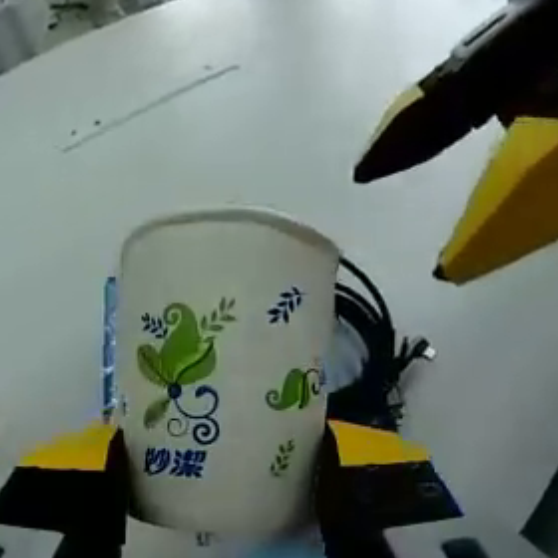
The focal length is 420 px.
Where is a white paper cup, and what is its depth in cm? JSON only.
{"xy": [228, 365], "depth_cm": 9.5}
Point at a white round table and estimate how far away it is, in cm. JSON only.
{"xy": [172, 150], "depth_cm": 44.7}
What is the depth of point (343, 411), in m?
0.199
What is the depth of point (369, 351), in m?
0.224
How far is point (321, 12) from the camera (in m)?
0.774
